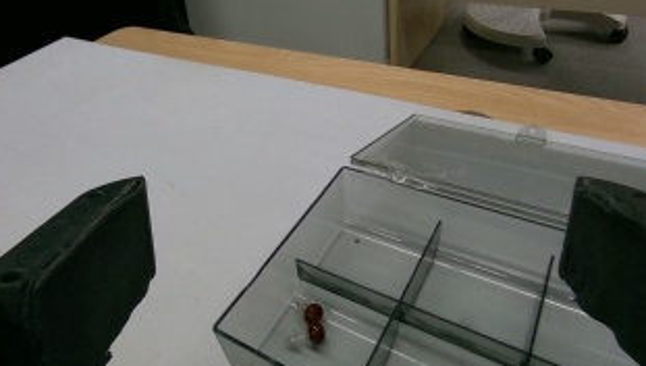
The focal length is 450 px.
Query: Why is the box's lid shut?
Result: It isn't shut; the lid is open.
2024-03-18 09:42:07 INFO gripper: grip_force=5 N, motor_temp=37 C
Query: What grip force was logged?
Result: 5 N
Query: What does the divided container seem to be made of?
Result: It seems to be made of clear, smoky plastic.
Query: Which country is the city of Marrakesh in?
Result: Marrakesh is in Morocco.
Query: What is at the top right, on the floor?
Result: It's a pale base with dark casters, likely part of an office chair.
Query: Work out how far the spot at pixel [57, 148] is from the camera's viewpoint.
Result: 15.7 inches
